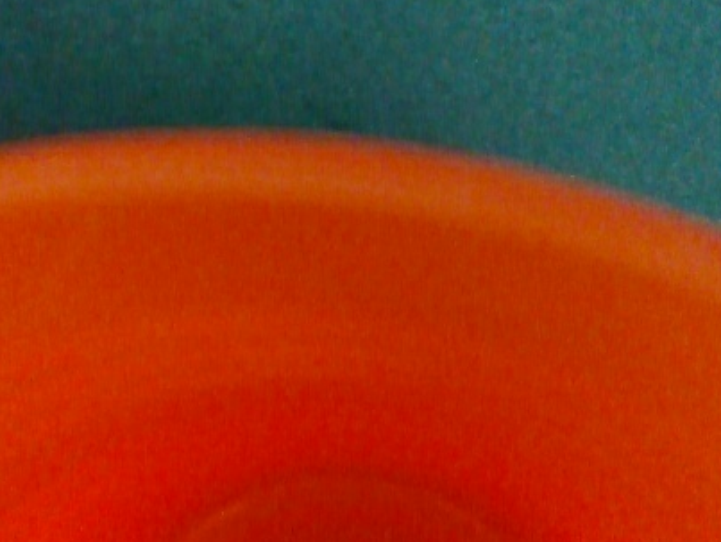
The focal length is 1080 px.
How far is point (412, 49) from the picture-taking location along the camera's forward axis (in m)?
0.19

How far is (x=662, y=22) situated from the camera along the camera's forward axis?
19.3 cm

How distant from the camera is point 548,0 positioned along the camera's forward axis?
0.19 meters

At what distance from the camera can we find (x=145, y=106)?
0.615ft

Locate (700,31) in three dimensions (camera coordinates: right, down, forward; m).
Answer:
(0.058, -0.041, 0.193)

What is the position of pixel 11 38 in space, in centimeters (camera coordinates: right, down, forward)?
(-6.1, -4.0, 18.6)

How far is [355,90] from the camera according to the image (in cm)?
18.9

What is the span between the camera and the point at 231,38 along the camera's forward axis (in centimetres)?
18.9

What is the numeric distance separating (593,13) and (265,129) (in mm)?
60

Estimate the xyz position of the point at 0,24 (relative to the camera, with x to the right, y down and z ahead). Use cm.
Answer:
(-6.2, -4.3, 18.6)

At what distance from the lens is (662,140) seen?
192 millimetres

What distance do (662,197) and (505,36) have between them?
0.127 ft

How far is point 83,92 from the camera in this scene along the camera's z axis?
187 mm

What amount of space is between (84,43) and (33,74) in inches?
0.41

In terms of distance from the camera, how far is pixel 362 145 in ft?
0.57

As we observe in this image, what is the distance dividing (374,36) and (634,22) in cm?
4.4

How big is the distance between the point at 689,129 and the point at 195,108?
0.09m
